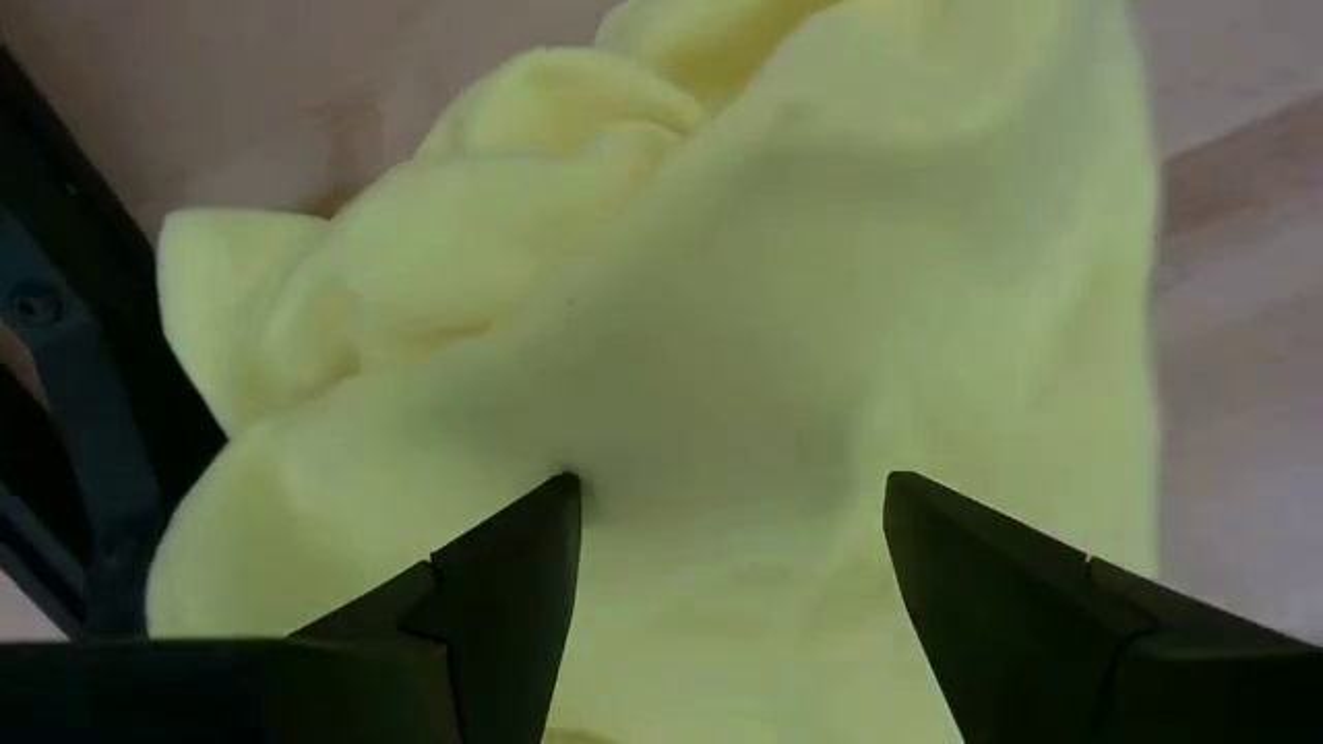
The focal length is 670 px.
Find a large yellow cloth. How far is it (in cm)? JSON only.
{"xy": [786, 311], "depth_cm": 13.1}
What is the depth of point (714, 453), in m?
0.14
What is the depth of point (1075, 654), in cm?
6.3
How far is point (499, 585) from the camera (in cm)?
7.2
